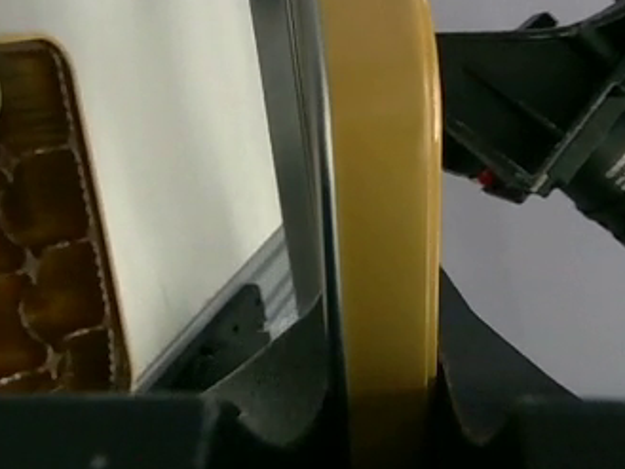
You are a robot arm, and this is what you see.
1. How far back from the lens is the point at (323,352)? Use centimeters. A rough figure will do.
10 centimeters
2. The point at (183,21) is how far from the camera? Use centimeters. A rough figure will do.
53 centimeters
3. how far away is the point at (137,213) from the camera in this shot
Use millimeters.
481 millimeters
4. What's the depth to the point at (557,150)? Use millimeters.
275 millimeters
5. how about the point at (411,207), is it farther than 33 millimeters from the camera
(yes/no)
Yes
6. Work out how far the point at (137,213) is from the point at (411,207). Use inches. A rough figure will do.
17 inches
